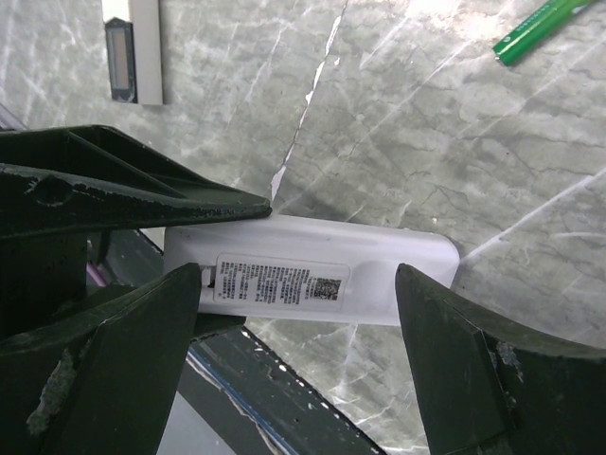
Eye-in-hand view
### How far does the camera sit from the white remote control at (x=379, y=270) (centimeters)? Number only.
16.3

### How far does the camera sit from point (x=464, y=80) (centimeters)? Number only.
16.4

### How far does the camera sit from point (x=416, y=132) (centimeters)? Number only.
18.1

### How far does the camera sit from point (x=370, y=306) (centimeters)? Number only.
16.7

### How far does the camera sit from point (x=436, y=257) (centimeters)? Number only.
16.8

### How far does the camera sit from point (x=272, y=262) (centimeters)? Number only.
15.4

